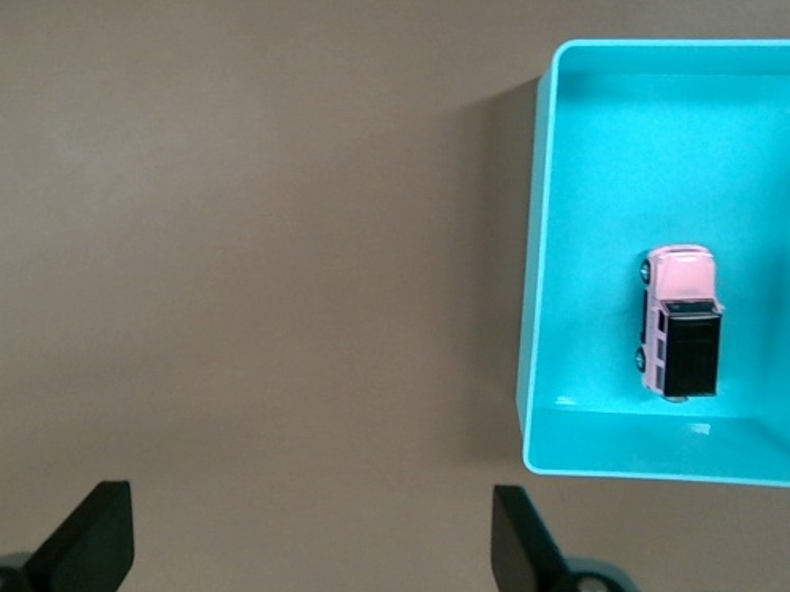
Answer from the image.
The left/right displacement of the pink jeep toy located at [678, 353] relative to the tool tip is 10.7 in right.
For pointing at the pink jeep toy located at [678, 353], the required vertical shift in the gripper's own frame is down.
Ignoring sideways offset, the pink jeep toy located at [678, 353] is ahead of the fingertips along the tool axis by 12.7 in.
